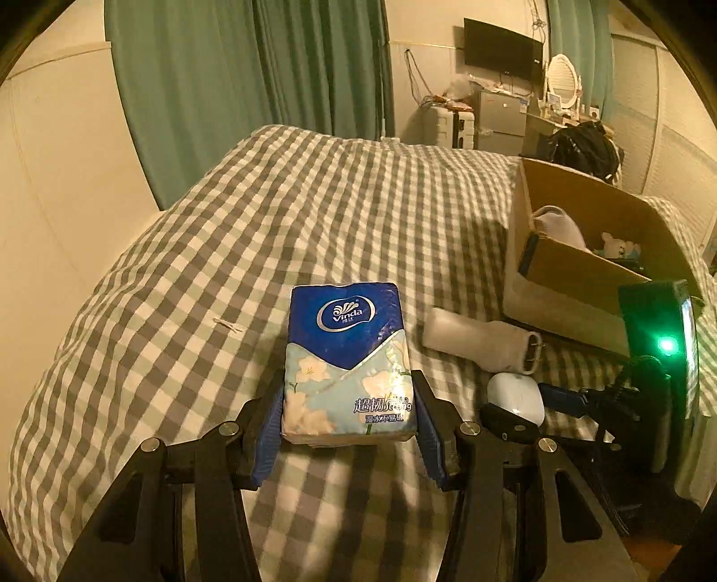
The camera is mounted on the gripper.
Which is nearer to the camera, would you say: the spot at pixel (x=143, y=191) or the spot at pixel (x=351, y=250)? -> spot at pixel (x=351, y=250)
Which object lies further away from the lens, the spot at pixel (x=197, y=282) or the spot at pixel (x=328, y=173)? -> spot at pixel (x=328, y=173)
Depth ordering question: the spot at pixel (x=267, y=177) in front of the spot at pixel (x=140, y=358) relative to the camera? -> no
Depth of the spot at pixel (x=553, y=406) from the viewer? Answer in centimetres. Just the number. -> 16.0
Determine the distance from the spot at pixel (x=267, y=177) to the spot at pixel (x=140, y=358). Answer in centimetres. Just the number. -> 19.8
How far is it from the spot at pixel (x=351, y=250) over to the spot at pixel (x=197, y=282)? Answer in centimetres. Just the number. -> 14.6
